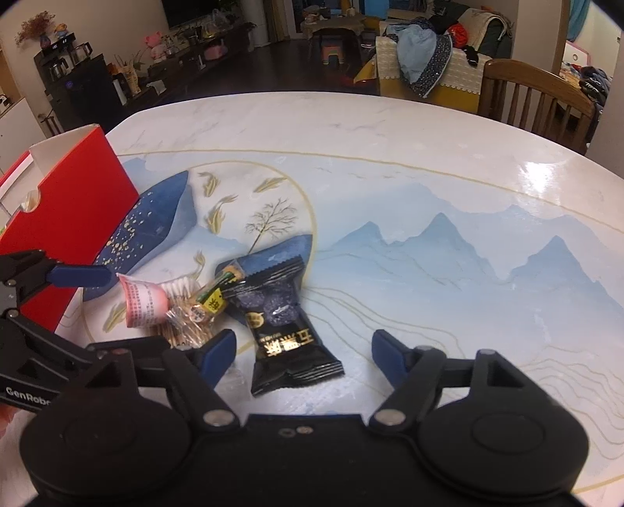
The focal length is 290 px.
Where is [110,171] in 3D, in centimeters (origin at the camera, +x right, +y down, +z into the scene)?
(-21.1, -10.3, 25.1)

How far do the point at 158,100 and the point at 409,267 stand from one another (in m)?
2.912

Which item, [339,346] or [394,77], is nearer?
[339,346]

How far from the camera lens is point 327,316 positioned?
7.76 inches

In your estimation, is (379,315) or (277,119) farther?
(277,119)

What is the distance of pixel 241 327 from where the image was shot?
0.649 feet

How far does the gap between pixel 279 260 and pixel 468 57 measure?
1.726 meters

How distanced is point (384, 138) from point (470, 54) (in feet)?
5.059

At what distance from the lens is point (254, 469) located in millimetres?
42

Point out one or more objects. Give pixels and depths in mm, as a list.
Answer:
- pink tube (142, 302): 161 mm
- black packet (285, 324): 162 mm

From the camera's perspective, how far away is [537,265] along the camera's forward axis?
197 mm

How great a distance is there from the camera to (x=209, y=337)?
0.176 meters

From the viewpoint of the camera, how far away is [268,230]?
0.248 m

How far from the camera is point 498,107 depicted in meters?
0.663

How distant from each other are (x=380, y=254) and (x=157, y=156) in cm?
34.1

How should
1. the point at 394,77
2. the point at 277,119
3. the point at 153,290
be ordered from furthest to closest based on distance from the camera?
1. the point at 394,77
2. the point at 277,119
3. the point at 153,290

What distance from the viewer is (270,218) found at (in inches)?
10.08

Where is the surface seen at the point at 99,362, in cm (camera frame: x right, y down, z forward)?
(-6.6, 3.1, 7.2)
